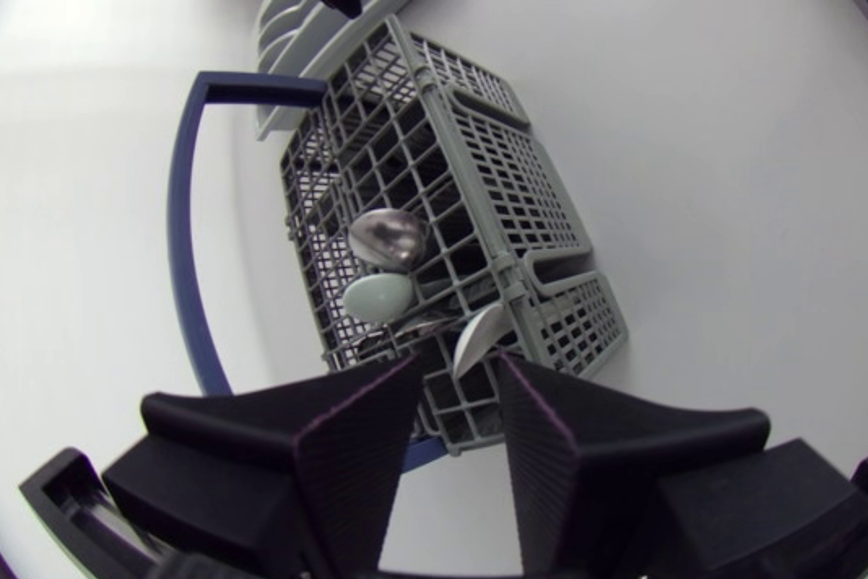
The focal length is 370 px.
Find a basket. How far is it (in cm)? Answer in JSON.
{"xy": [412, 143], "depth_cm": 16.2}
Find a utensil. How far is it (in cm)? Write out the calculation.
Pixel: (386, 230)
Opposite edges: (348, 234), (424, 244)
Size in pixels = sqrt((424 - 348)^2 + (244 - 234)^2) = 77 px
Real size ≈ 3.3 cm
Depth = focal length * real size / size in pixels = 370 * 3.3 / 77 = 15.9 cm
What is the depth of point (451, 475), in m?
0.33
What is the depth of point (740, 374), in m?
0.18
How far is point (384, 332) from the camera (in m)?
0.18
